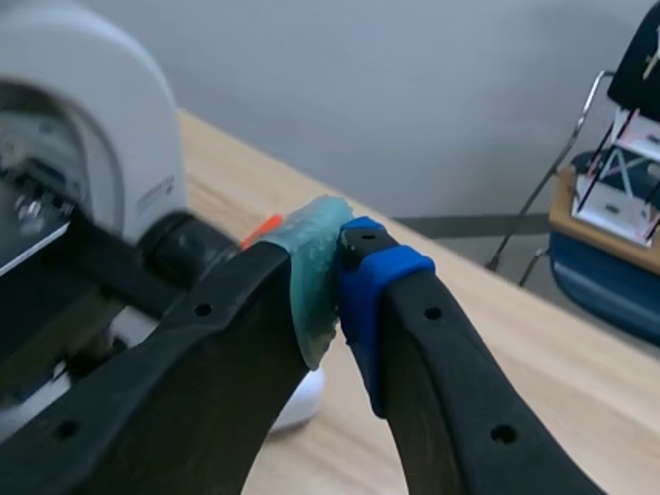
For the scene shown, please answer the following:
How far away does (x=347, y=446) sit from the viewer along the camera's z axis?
0.41 meters

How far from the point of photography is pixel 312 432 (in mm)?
416

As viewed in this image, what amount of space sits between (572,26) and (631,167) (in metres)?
0.33

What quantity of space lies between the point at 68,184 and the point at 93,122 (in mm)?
45

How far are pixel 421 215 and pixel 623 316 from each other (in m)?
0.67

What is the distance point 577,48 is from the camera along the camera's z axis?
1.26 m

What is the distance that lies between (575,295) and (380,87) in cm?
62.3

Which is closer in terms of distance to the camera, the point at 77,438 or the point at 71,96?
the point at 77,438

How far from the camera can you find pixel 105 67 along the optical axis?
231 mm

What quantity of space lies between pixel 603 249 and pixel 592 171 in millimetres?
184

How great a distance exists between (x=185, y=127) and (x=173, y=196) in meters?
0.33

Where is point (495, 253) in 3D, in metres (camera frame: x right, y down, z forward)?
(0.477, 0.018, 1.704)

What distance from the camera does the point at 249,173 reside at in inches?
23.27

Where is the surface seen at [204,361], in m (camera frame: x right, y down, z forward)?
(-0.017, 0.015, 0.085)

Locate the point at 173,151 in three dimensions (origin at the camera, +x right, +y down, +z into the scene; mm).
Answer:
(-75, -46, 298)

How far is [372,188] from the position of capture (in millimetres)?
1566

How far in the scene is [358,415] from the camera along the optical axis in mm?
429

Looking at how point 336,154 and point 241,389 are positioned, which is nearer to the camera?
point 241,389

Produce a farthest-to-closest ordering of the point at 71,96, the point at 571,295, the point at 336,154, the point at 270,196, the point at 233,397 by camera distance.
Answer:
1. the point at 336,154
2. the point at 571,295
3. the point at 270,196
4. the point at 71,96
5. the point at 233,397

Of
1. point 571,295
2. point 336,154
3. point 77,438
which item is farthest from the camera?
point 336,154

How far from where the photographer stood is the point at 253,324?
0.10 meters

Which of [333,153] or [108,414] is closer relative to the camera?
[108,414]

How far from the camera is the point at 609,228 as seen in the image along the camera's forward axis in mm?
1104
